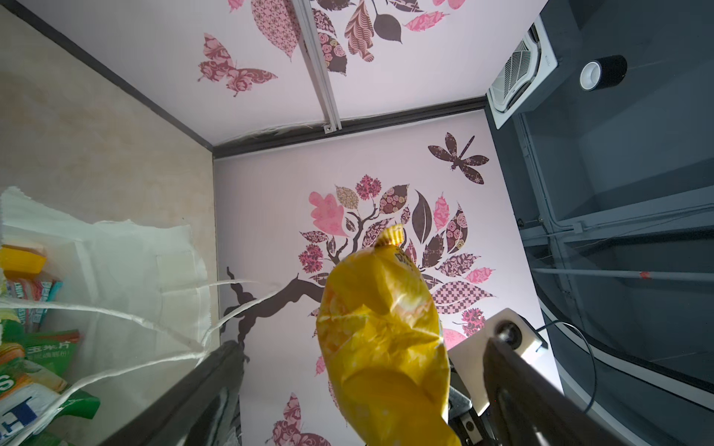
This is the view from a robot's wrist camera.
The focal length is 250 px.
(1) Which one is farther, camera-wise: point (511, 340) or point (558, 54)?
Solution: Point (558, 54)
(2) Please tell me the depth of point (173, 255) as seen from the camera.
Solution: About 28.5 cm
(3) nearer the camera? point (452, 235) or point (249, 75)
Solution: Point (249, 75)
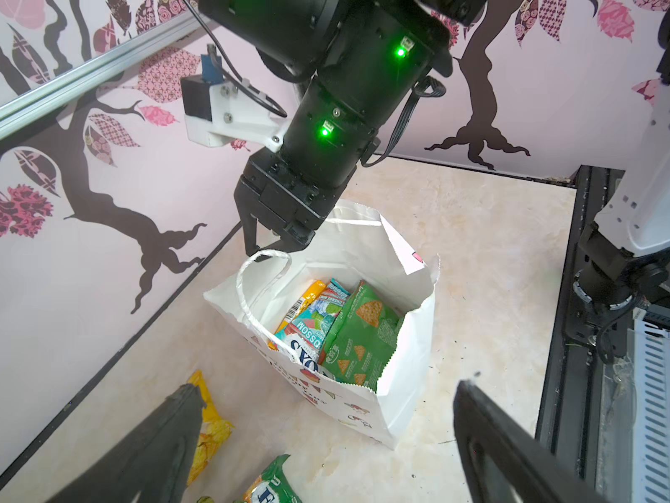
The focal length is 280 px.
(4) Which one is farther, camera-wise: point (78, 49) or point (51, 308)?
Solution: Point (51, 308)
(5) Please tell me the depth of point (445, 438) as seen from the camera.
Solution: About 41.0 cm
